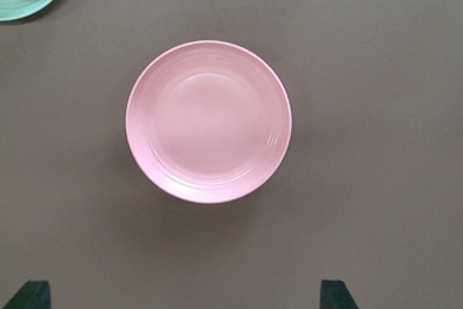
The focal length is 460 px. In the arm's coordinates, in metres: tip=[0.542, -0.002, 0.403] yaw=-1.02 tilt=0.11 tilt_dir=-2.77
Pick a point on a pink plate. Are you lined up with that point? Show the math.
Pink plate: at (207, 113)
Spot straight below the gripper: (213, 105)
Offset right in the image ~ -0.007 m
Offset up in the image ~ -0.010 m
Image right, in the arm's axes = (cos(yaw), sin(yaw)) = (cos(-1.02), sin(-1.02)) = (0.523, -0.852)
Image up, in the arm's axes = (-sin(yaw), cos(yaw)) = (0.852, 0.523)
Move = offset right * image right + offset up * image up = -0.007 * (0.523, -0.852) + (-0.010) * (0.852, 0.523) = (-0.012, 0.001) m
New position = tip + move = (0.542, -0.002) + (-0.012, 0.001) = (0.530, -0.001) m
Length of the move = sqrt((-0.012)**2 + 0.001**2) = 0.012 m
Lined up (within 0.02 m)? 0.012 < 0.02, so yes
